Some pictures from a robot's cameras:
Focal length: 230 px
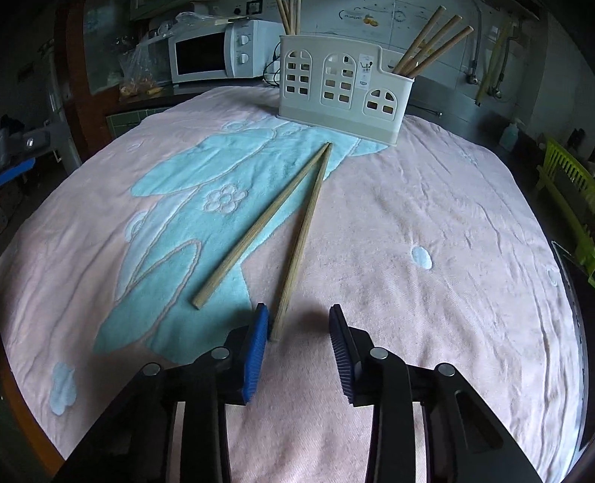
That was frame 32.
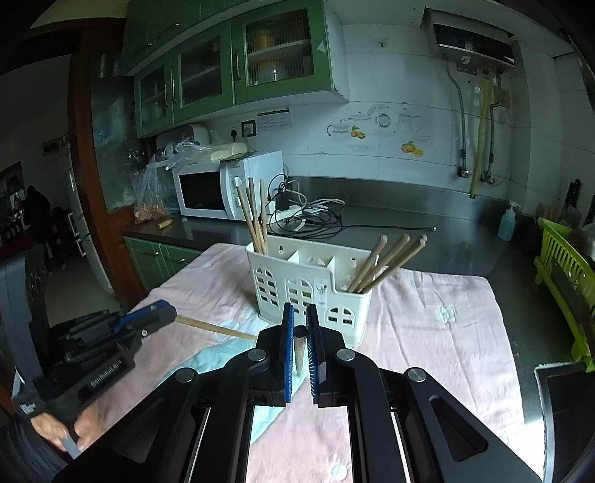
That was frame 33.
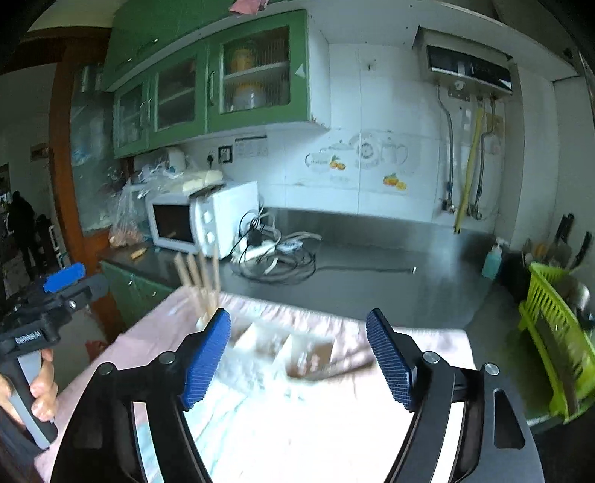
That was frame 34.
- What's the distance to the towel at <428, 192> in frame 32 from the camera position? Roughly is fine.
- 222 mm
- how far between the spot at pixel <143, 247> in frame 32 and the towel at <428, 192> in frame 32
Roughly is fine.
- 280 mm
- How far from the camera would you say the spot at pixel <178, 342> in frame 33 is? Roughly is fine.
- 348 mm
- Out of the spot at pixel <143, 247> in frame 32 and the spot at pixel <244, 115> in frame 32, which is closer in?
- The spot at pixel <143, 247> in frame 32
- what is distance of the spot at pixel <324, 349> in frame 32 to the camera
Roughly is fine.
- 115 mm
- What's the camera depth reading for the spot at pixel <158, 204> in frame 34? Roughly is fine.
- 849 mm
